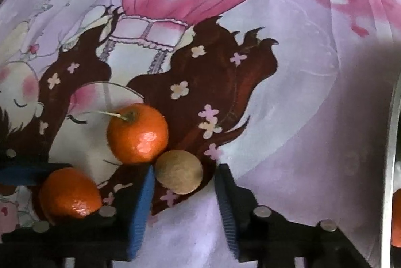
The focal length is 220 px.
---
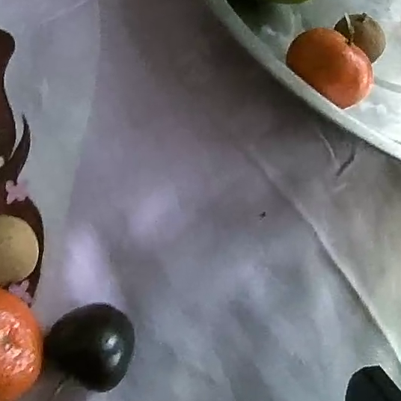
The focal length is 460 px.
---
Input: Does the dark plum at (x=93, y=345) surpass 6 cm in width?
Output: no
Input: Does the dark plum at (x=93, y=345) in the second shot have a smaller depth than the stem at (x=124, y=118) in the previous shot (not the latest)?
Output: no
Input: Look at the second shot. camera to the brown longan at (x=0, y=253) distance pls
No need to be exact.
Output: roughly 15 cm
